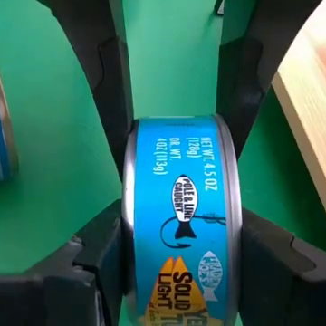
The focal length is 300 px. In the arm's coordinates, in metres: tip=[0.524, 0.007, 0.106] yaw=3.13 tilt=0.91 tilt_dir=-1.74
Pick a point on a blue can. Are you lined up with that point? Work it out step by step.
Blue can: pixel (185, 217)
Spot straight below the gripper: (173, 212)
Offset right in the picture ~ -0.004 m
Offset up in the picture ~ -0.010 m
Picture right, in the arm's axes = (cos(yaw), sin(yaw)) = (cos(3.13), sin(3.13)) = (-1.000, 0.012)
Picture up, in the arm's axes = (-sin(yaw), cos(yaw)) = (-0.012, -1.000)
Move = offset right * picture right + offset up * picture up = -0.004 * (-1.000, 0.012) + (-0.010) * (-0.012, -1.000) = (0.004, 0.010) m
New position = tip + move = (0.524, 0.007) + (0.004, 0.010) = (0.528, 0.017) m
Distance to move = sqrt(0.004**2 + 0.010**2) = 0.011 m
Lined up (within 0.02 m)? 0.011 < 0.02, so yes
